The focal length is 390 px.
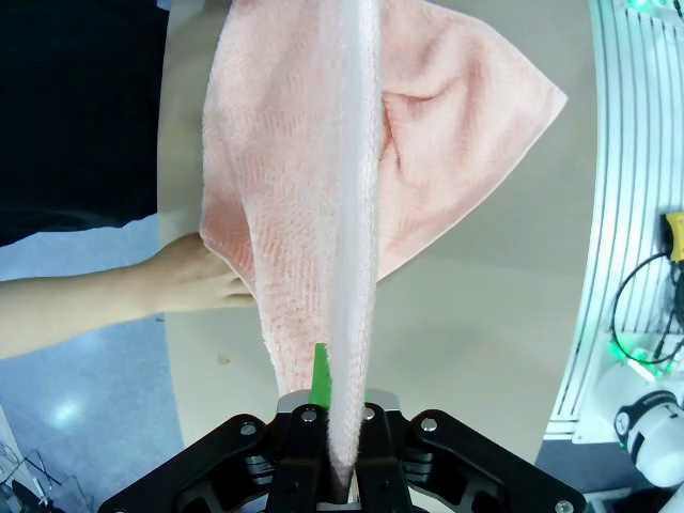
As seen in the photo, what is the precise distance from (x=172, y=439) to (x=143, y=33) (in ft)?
6.370

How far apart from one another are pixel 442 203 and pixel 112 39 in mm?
477

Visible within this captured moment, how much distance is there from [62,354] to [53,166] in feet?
6.796

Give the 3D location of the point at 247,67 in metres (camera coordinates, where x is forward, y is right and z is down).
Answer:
(0.422, -0.114, -0.236)

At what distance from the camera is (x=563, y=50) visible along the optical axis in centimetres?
38.2

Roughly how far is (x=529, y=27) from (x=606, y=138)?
25.7 centimetres

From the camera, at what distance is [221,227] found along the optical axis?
1.434ft

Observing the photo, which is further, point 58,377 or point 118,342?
point 58,377

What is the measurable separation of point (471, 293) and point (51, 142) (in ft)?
1.781

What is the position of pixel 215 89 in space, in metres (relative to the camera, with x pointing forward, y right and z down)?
(0.432, -0.156, -0.215)

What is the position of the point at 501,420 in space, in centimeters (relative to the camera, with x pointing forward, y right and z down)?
(49.6, 23.2, 22.8)

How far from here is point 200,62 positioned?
1.545ft

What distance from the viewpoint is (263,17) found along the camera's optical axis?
417 millimetres

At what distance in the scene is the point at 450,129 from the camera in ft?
1.387

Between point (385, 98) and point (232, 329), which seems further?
point (232, 329)

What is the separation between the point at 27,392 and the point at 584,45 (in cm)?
327.7

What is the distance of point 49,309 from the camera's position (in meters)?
0.343

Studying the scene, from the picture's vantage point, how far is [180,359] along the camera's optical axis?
57.5cm

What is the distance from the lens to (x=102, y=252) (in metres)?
1.614

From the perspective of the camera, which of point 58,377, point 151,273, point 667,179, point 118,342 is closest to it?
point 151,273

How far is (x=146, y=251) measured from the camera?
1.558 m

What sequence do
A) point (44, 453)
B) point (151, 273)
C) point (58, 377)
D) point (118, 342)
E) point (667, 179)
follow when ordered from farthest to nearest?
point (44, 453) > point (58, 377) > point (118, 342) > point (667, 179) > point (151, 273)

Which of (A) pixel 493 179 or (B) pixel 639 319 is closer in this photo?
(A) pixel 493 179
